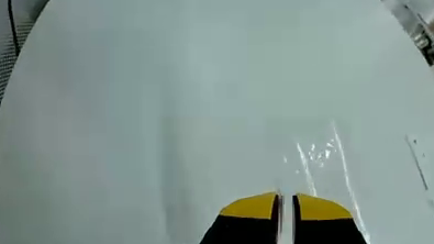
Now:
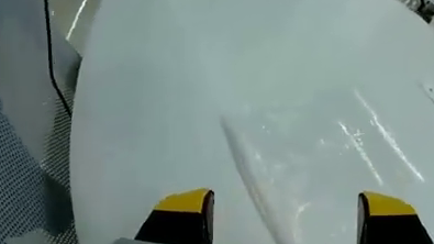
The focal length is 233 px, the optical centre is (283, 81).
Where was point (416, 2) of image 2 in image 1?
[424, 42]
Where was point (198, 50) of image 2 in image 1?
[175, 21]
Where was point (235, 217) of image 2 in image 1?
[148, 232]
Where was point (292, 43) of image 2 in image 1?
[284, 46]
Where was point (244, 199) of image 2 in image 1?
[163, 216]
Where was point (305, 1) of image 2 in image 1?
[315, 6]
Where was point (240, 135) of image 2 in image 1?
[182, 138]
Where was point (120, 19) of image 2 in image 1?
out of view
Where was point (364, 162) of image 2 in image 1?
hidden
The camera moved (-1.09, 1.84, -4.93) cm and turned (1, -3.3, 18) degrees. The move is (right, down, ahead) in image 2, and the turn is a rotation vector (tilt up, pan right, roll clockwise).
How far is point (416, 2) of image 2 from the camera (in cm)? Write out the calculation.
In image 1: (424, 42)
Lens distortion: too large to triangulate
Depth by eye ≈ 292.4 cm
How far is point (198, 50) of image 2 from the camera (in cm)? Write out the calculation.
In image 1: (175, 21)
Lens distortion: too large to triangulate
Depth by eye ≈ 31.1 cm
